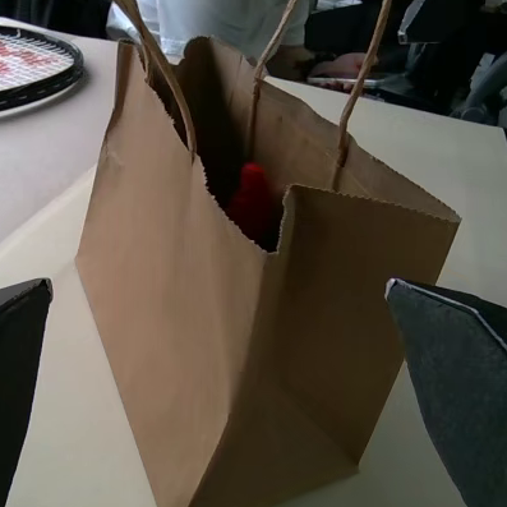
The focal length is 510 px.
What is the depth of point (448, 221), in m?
0.149
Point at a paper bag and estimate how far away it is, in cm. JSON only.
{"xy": [254, 359], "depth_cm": 16.0}
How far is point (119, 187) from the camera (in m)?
0.277
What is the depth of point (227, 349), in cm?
16.8
